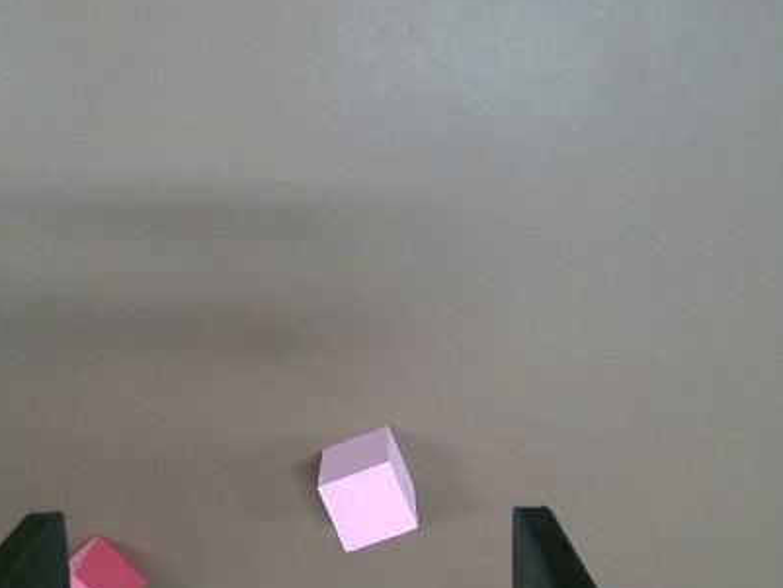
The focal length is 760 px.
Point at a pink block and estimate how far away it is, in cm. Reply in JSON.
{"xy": [366, 485], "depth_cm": 57.0}
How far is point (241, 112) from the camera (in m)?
0.585
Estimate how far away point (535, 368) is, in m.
0.613
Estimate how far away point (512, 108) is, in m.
0.576
